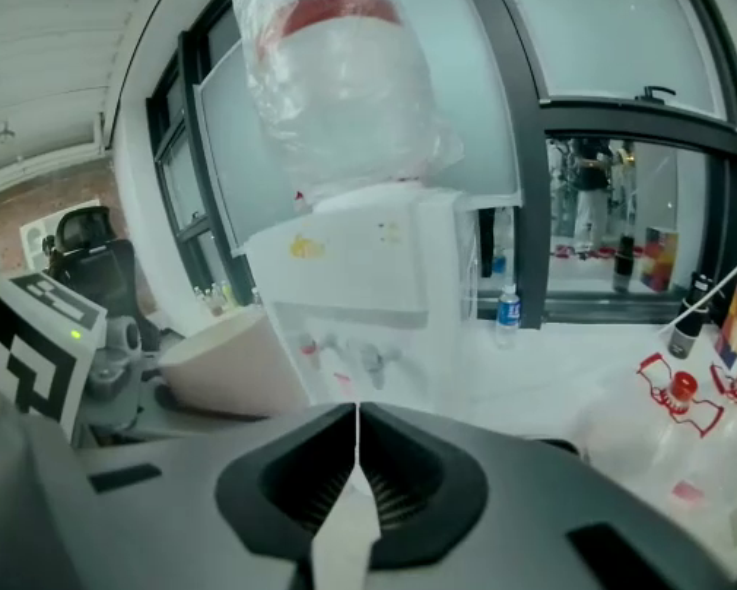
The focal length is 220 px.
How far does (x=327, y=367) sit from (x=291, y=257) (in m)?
0.211

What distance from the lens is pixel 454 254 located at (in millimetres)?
171

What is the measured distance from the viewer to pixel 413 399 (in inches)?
11.82

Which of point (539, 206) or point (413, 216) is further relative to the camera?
point (539, 206)

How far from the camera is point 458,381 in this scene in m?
0.223

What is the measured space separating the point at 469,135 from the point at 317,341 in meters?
0.750

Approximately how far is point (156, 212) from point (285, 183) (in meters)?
1.645

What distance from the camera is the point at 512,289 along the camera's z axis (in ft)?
1.770

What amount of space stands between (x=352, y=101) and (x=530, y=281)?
2.255 feet

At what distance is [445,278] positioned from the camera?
17.9 cm

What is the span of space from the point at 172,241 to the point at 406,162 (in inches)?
92.34

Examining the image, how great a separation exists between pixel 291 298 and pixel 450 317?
19.5cm

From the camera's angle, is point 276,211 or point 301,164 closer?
point 301,164

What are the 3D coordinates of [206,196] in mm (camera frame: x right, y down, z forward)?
(-1036, -644, 1147)

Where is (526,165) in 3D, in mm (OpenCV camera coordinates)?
(440, -355, 493)

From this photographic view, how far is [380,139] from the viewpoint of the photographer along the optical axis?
0.754 feet

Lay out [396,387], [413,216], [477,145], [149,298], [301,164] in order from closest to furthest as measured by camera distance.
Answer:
[413,216] < [301,164] < [396,387] < [477,145] < [149,298]

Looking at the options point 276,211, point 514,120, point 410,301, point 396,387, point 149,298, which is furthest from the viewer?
point 149,298

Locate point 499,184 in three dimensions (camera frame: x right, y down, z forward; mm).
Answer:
(423, -350, 613)

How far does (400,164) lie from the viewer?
0.802 ft

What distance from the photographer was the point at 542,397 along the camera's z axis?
45.3 centimetres

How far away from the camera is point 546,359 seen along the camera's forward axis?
531mm

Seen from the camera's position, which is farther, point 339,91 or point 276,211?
point 276,211
